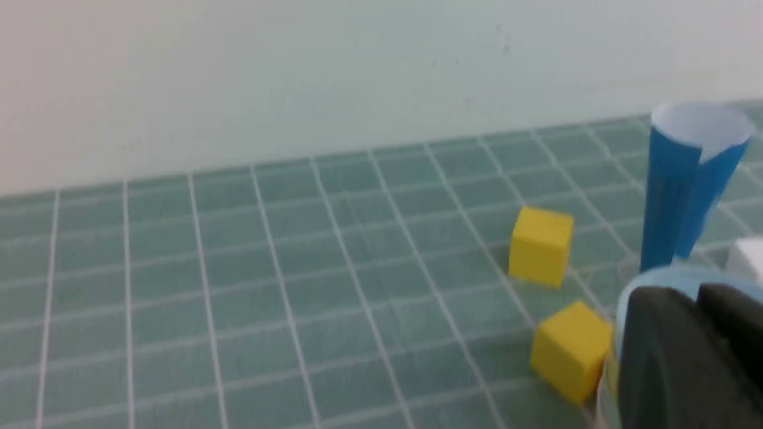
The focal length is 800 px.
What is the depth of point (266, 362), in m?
0.486
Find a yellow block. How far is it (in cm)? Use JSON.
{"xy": [571, 342], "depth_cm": 45.3}
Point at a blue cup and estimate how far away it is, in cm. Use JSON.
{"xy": [697, 138], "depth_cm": 48.8}
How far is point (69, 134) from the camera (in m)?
0.618
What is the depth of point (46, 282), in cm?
54.5
